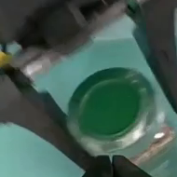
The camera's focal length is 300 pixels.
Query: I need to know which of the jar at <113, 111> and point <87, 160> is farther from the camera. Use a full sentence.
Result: Seen from the camera, of the jar at <113, 111> and point <87, 160> the further one is point <87, 160>.
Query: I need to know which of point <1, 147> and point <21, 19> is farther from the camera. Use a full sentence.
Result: Seen from the camera, of point <1, 147> and point <21, 19> the further one is point <1, 147>.
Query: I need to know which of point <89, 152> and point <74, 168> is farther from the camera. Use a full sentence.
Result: Seen from the camera, of point <89, 152> and point <74, 168> the further one is point <74, 168>.
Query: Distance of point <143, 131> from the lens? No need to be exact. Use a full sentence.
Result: From the viewpoint of this photo, point <143, 131> is 14 centimetres away.
